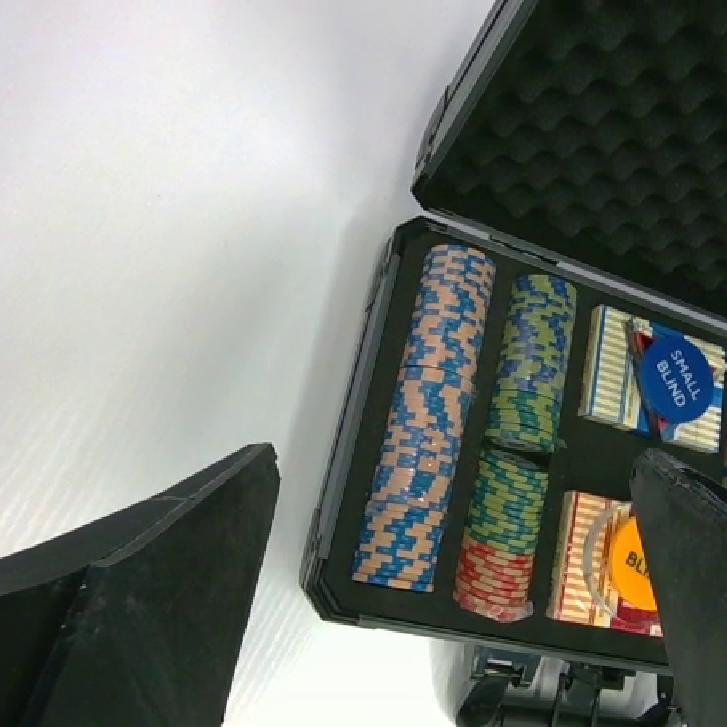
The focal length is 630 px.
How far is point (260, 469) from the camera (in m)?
0.138
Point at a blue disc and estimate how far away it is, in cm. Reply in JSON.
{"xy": [674, 372], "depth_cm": 34.6}
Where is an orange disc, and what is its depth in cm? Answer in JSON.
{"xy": [628, 572], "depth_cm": 31.5}
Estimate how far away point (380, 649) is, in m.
0.339
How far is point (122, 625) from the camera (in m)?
0.082
